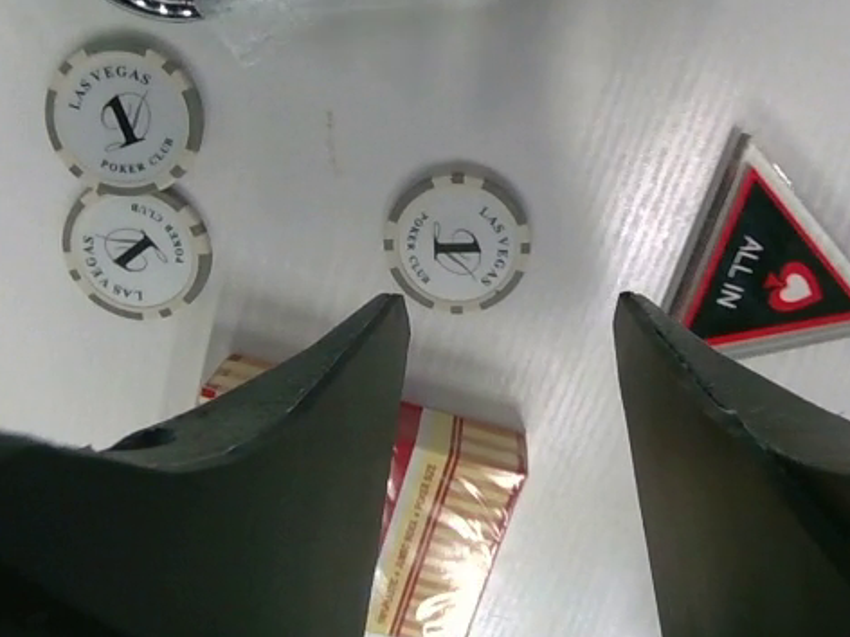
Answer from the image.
2 cm forward along the gripper axis — would that still leave it short of the grey-and-white poker chip at (x=139, y=254)?

Yes.

Checking alignment with the grey-and-white poker chip at (x=139, y=254): does the arm go left or right?

left

To center the gripper on the grey-white poker chip at (x=456, y=227), go left or right?

left

